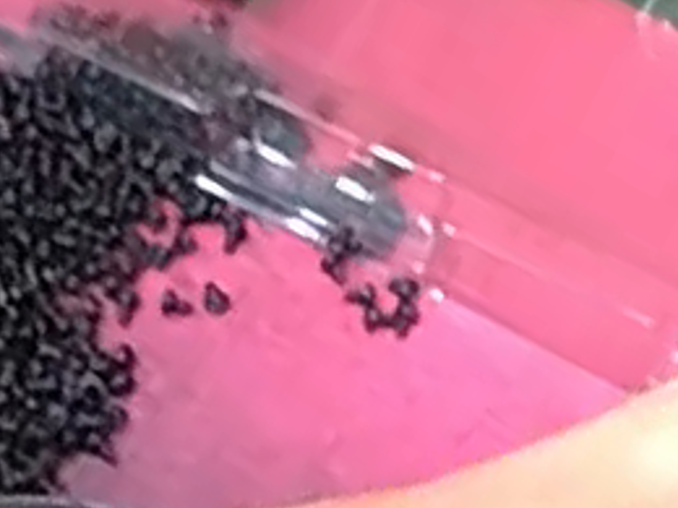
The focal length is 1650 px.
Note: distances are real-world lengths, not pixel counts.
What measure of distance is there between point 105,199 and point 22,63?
43 millimetres

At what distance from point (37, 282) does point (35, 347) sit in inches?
0.56

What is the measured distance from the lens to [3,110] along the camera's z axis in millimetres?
352

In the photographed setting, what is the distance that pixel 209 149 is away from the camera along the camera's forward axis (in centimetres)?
34.8

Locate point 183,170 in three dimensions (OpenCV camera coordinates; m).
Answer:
(-0.033, -0.018, 0.347)

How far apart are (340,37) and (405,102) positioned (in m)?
0.022

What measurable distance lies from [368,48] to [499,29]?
0.098ft

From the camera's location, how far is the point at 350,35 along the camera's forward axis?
36.8cm

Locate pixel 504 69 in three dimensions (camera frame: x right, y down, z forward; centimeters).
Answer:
(3.7, -4.1, 36.4)

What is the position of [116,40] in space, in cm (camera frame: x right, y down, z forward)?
(-5.0, -4.8, 36.7)

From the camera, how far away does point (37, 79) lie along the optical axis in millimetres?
360

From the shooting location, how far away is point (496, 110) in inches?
14.13

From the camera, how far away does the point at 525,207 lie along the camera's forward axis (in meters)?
0.345

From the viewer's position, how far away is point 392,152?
35.3 centimetres

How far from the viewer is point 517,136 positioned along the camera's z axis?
0.355 m

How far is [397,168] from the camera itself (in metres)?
0.350
